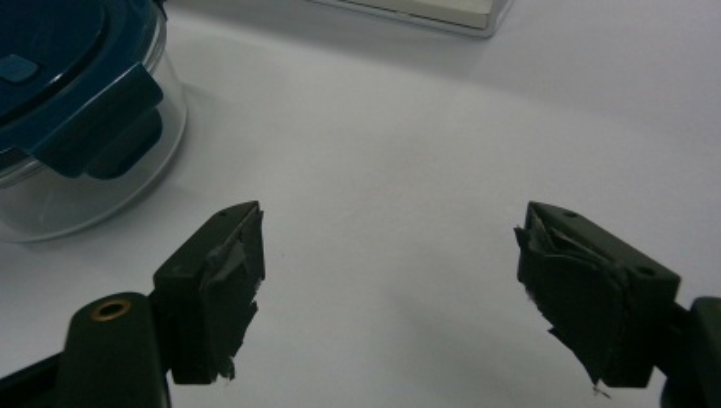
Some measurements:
| depth excess of point (573,58) over point (310,379) | 7.4 cm. |
| distance from camera to point (565,62) | 21.4 cm. |
| point (414,97) depth estimate | 21.2 cm. |
| point (662,237) depth from viewpoint | 15.5 cm. |
